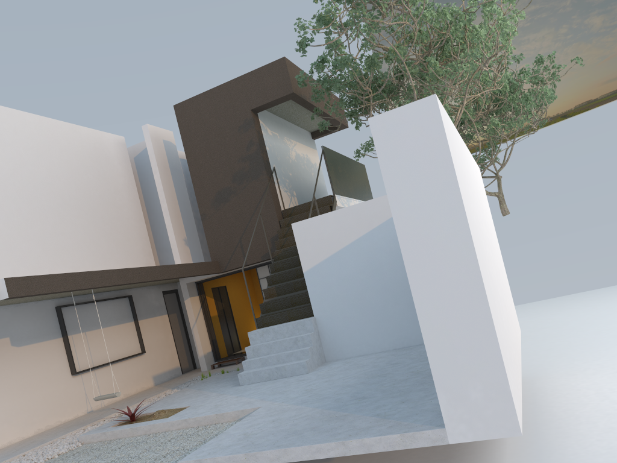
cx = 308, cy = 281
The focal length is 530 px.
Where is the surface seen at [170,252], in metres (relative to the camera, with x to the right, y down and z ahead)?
(-3.43, -0.72, 13.19)

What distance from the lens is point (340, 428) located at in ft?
14.3

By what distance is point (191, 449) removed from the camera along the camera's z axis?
5392 millimetres

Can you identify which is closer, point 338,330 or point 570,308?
point 338,330

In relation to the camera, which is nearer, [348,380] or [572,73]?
[348,380]

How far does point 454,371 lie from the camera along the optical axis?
3.67 meters

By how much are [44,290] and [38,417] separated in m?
2.87

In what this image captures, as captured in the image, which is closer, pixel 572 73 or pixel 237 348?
pixel 237 348

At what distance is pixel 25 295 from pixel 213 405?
2.83m

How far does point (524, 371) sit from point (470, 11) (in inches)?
232

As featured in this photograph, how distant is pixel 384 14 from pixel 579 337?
616 cm

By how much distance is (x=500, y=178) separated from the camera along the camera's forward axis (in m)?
15.5

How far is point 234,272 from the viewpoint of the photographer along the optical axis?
1205 centimetres

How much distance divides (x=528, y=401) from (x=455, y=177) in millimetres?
3849

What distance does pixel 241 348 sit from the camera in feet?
44.8

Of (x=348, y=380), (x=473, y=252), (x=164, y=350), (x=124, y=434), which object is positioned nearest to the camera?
(x=473, y=252)

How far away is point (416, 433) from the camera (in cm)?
380

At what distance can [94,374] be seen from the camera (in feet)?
33.3

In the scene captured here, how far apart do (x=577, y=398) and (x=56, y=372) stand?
27.0 feet

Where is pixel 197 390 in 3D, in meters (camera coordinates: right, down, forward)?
(-1.82, 1.79, 8.72)

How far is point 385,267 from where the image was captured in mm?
7894

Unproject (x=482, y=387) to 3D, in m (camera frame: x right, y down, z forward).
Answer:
(1.18, 0.72, 3.61)

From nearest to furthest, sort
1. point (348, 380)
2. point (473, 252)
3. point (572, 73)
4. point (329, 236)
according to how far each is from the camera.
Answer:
1. point (473, 252)
2. point (348, 380)
3. point (329, 236)
4. point (572, 73)
